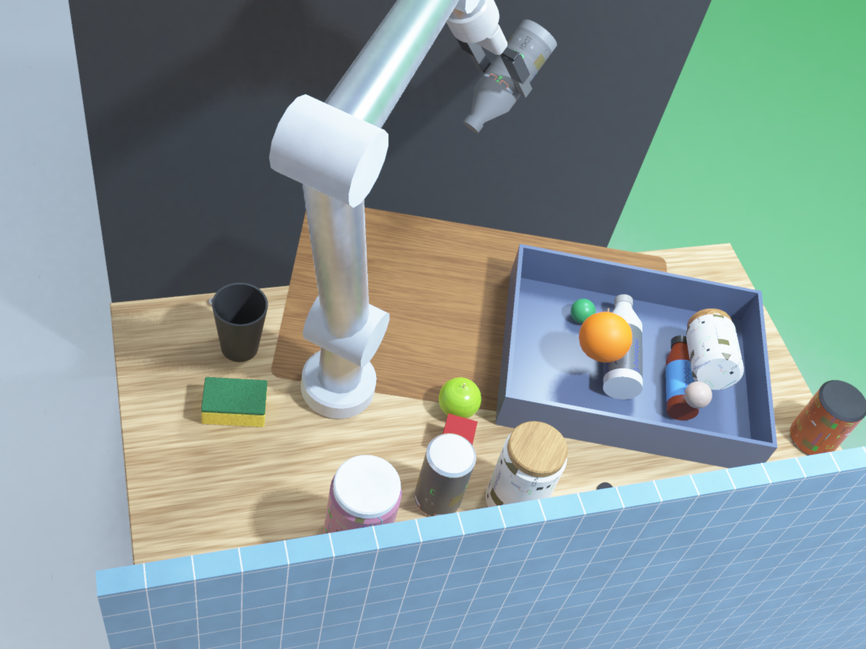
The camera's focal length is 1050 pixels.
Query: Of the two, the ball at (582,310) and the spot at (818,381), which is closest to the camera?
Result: the ball at (582,310)
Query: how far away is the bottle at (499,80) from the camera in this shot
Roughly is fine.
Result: 1.6 metres
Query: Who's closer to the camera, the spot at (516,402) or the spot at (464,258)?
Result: the spot at (516,402)
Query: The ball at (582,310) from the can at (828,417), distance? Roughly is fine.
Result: 0.4 metres
